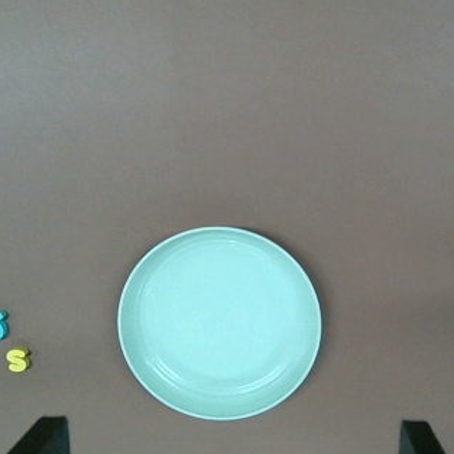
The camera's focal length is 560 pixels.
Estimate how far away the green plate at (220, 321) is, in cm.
54.9
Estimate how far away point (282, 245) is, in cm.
55.4
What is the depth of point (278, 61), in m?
0.521
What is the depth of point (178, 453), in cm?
60.2
